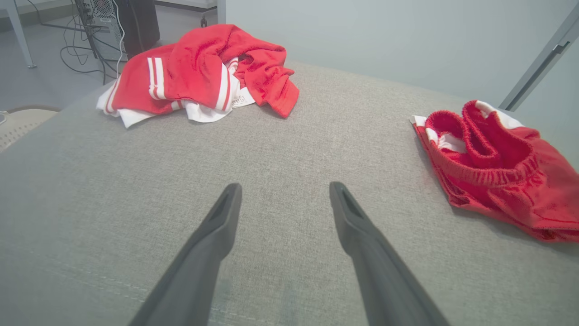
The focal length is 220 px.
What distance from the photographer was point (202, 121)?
0.805ft

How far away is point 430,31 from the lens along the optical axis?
62.6 centimetres

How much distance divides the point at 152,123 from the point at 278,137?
5.44 inches

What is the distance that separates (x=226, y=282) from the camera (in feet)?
0.496

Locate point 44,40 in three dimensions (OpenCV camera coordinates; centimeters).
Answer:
(-164.3, -79.0, 141.3)

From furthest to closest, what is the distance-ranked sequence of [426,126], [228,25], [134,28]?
[134,28] → [228,25] → [426,126]

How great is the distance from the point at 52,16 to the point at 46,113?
5.785ft

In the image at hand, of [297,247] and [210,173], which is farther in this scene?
[210,173]

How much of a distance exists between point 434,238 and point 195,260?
0.641 ft

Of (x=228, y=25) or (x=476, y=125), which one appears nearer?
(x=476, y=125)

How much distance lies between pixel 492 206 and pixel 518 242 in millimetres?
43

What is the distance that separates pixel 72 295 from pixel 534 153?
36.1 centimetres

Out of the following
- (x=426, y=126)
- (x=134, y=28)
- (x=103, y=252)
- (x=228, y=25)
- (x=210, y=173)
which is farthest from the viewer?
(x=134, y=28)

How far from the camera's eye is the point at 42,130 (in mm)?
232

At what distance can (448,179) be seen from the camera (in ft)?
0.708

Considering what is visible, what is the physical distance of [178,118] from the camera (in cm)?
25.1

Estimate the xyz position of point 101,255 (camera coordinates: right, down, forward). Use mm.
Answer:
(-130, 69, 152)

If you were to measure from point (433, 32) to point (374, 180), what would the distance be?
25.68 inches

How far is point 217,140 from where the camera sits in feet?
0.760

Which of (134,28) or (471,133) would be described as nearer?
(471,133)

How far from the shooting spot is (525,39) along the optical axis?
0.587 meters

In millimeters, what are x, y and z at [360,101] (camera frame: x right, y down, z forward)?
(107, -82, 328)

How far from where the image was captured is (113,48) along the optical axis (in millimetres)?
1148
